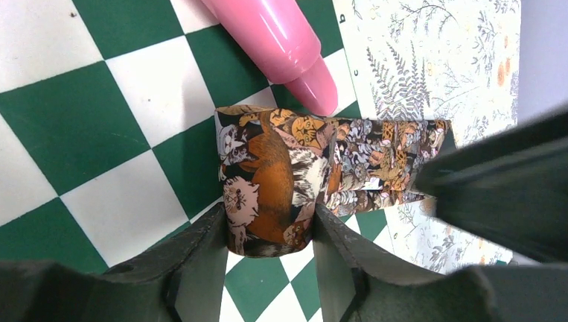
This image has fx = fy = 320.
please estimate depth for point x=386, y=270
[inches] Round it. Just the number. 3
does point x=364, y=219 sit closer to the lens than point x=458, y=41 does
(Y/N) Y.
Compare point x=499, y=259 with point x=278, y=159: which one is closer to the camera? point x=278, y=159
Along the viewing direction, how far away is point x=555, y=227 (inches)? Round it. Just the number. 4
